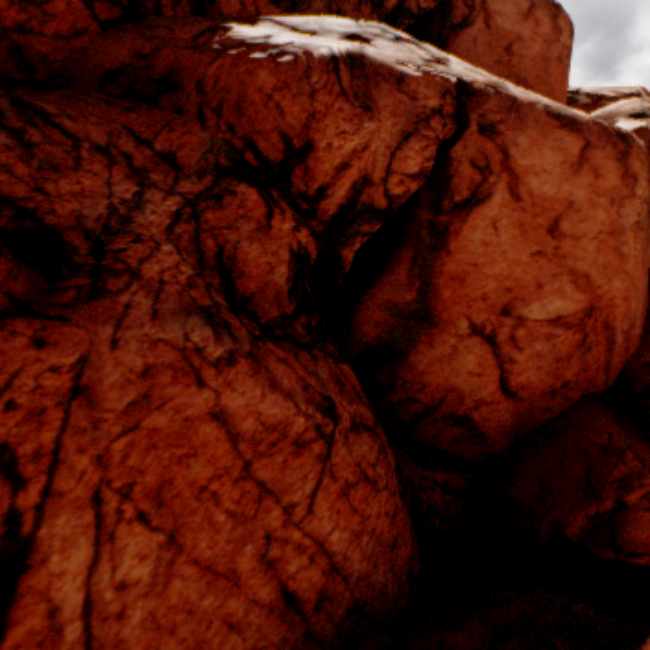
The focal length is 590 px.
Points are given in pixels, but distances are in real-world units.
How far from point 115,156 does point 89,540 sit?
274 inches

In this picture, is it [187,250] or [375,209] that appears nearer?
[187,250]

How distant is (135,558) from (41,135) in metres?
7.39

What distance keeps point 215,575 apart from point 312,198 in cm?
797

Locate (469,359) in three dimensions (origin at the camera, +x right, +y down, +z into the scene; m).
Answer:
(4.21, 0.93, 16.77)

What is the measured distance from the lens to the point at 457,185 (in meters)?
16.3

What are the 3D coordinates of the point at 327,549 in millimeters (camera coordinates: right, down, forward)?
(151, 4290, 12247)

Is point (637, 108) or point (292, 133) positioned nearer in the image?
point (292, 133)

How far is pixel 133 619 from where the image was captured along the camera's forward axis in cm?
1043

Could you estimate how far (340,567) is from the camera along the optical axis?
1239 centimetres

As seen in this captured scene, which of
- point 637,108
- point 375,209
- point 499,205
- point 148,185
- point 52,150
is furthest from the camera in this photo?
point 637,108

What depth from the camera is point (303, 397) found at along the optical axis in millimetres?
12325

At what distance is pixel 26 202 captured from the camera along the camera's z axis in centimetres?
1035

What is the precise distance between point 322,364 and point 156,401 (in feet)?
13.5

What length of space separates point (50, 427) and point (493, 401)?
38.2ft

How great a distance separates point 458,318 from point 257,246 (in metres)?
6.37

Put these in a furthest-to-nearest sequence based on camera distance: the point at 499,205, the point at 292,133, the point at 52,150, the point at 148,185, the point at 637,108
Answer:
the point at 637,108, the point at 499,205, the point at 292,133, the point at 148,185, the point at 52,150

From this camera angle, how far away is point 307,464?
1206 cm

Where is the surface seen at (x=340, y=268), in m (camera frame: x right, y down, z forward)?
(0.45, -1.45, 14.64)

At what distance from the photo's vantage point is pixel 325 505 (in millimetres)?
12219

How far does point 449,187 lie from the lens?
1622 cm

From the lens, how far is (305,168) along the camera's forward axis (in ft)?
45.1

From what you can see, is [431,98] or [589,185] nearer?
[431,98]
